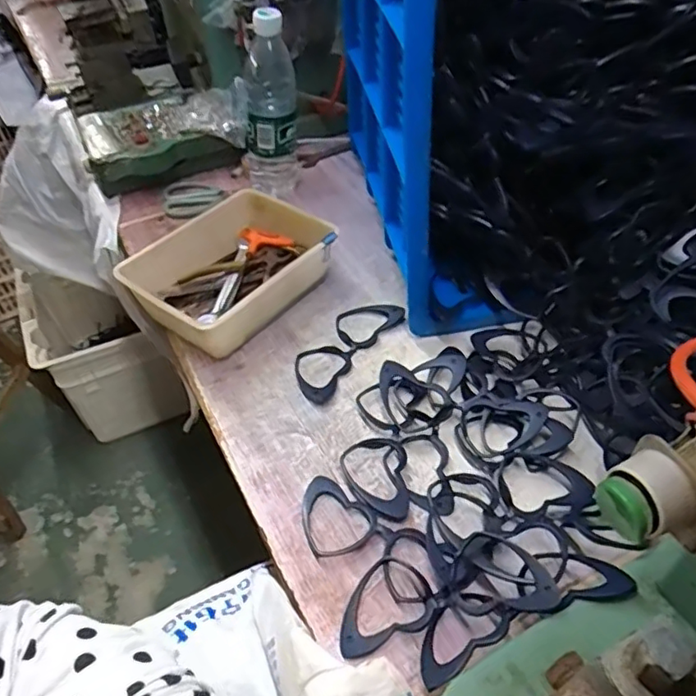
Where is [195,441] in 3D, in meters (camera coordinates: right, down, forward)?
(-0.365, 0.225, 1.439)

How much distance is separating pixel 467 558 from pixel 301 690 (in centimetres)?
14.3

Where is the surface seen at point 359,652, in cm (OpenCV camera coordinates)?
(0.8, 20.8, 41.0)

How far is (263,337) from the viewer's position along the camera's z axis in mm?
649

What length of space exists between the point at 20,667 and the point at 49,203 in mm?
1063

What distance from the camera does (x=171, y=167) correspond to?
33.18 inches

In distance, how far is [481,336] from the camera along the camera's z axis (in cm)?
59.6

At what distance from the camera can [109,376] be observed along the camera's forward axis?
1.300 metres

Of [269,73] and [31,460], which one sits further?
[31,460]

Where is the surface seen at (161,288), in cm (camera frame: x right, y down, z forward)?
(-21.0, -6.7, 67.5)

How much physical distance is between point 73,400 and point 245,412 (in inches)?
35.84

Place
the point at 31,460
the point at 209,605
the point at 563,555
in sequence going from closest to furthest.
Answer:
1. the point at 563,555
2. the point at 209,605
3. the point at 31,460

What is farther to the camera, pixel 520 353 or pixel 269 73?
pixel 269 73

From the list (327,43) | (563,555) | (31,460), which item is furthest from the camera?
(31,460)

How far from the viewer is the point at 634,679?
231 mm

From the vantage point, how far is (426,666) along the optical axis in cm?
40.2

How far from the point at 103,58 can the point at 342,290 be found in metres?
0.589

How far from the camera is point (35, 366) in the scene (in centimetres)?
121.3

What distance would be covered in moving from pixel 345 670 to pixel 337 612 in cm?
6.1

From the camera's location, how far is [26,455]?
1405 mm

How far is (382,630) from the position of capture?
0.421 meters

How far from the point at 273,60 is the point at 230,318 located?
0.356 m

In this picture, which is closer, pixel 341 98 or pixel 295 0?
pixel 295 0
